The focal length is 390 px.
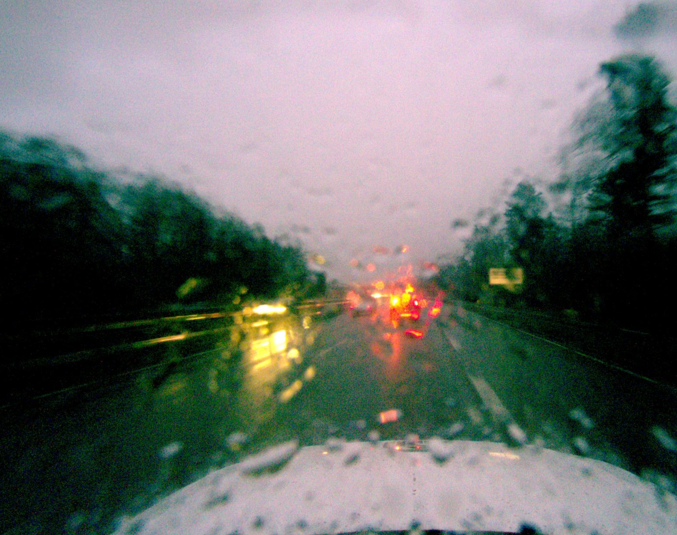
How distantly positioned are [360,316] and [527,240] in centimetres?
2252

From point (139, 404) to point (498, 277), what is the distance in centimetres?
3984

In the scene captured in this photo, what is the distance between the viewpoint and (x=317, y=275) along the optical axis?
29.9 m

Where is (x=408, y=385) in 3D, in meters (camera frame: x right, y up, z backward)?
(1.20, -1.94, -6.41)

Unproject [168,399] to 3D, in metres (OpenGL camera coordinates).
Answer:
(-2.54, -2.01, -6.53)

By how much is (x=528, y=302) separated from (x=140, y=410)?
40.4 metres

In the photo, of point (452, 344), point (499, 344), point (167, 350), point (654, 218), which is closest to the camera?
point (452, 344)

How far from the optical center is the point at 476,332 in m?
40.7

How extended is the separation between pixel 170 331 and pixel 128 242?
25773 mm

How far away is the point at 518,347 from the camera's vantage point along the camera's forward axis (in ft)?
128

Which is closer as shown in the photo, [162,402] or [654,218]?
[162,402]

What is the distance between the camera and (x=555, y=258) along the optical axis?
126 ft

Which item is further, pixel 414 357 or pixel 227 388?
pixel 414 357

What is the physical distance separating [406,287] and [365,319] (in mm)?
9704

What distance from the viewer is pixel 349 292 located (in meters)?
28.5

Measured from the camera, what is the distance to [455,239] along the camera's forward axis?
1647 inches

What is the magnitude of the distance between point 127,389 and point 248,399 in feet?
8.95

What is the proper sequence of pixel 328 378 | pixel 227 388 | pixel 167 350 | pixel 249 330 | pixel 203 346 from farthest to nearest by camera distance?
pixel 249 330, pixel 203 346, pixel 167 350, pixel 328 378, pixel 227 388

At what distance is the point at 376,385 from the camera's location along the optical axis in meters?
6.51

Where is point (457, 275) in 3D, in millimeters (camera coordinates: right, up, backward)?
(13231, -740, -42016)

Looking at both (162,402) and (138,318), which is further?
(138,318)

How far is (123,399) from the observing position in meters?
6.73

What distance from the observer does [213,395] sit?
660 centimetres
